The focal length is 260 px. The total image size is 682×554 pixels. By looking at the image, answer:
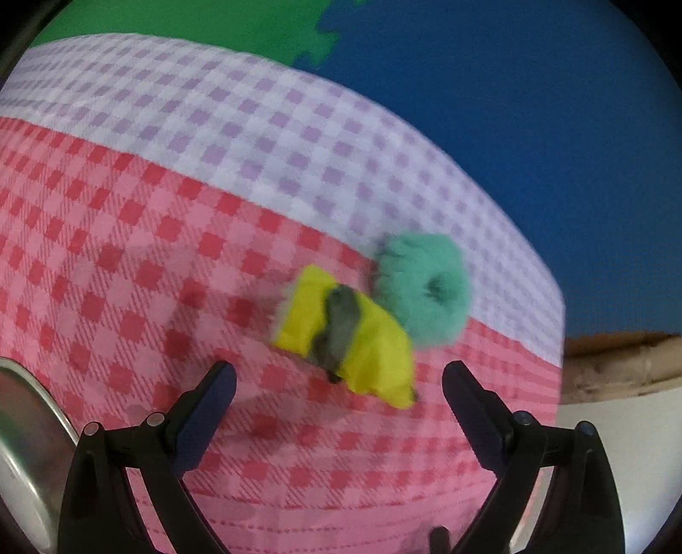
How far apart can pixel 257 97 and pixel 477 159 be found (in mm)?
221

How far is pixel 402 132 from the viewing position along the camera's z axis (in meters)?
0.21

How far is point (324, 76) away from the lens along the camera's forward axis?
194mm

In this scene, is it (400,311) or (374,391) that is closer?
(374,391)

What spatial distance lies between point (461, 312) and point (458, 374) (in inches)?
3.63

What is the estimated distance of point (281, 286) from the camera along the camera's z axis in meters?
0.14

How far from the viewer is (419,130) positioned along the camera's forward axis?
225 mm

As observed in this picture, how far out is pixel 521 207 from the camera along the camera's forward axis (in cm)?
26.7

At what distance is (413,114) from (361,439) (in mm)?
272

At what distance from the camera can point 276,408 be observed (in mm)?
122

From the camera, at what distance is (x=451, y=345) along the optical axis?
7.70 inches

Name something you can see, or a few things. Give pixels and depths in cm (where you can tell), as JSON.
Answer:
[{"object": "fluffy teal scrunchie", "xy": [422, 290], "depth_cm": 15.3}, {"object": "checked cloth", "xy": [149, 255], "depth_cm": 10.9}, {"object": "yellow soft toy", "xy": [366, 341], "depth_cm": 10.3}, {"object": "shiny metal bowl", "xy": [25, 439]}]

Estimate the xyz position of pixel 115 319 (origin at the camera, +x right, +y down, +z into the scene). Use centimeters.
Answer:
(-11.1, 1.9, 9.3)

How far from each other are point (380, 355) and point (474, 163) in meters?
0.24

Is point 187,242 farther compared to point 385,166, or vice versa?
point 385,166

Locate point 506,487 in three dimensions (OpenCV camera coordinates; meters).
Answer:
(0.039, 0.048, 0.037)

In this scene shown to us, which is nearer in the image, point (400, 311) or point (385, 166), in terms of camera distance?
point (400, 311)

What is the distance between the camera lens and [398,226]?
0.627 feet
